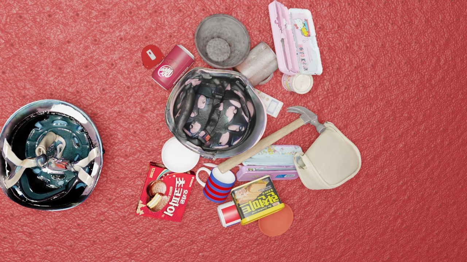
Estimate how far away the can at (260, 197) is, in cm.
97.7
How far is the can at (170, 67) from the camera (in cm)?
87.5
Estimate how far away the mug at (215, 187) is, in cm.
97.9
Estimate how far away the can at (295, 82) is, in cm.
96.9
